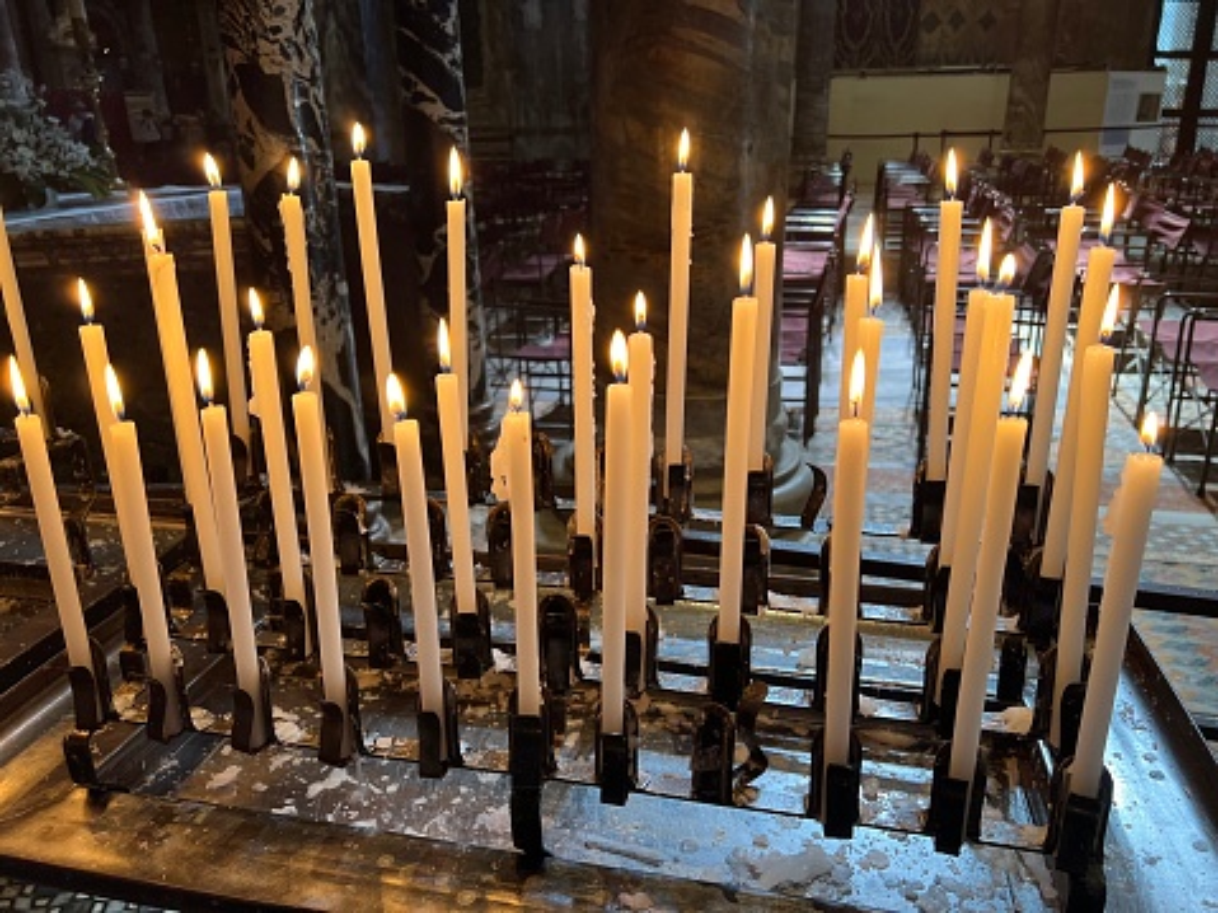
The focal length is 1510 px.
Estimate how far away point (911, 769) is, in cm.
88.4
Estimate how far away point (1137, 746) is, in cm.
89.8
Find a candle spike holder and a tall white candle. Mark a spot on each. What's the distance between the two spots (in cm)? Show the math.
Candle spike holder: pixel (954, 804), depth ≈ 73.0 cm
Tall white candle: pixel (990, 578), depth ≈ 71.2 cm
Difference in the image plane ≈ 11.1 cm
Depth difference = 73.0 − 71.2 = 1.8 cm
Straight-line distance = √(difference in the image plane² + depth difference²) = √(11.1² + 1.8²) = 11.2 cm
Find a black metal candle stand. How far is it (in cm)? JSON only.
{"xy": [835, 789], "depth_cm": 74.2}
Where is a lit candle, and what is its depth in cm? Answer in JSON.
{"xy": [1087, 509], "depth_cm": 75.0}
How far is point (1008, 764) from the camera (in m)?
0.870
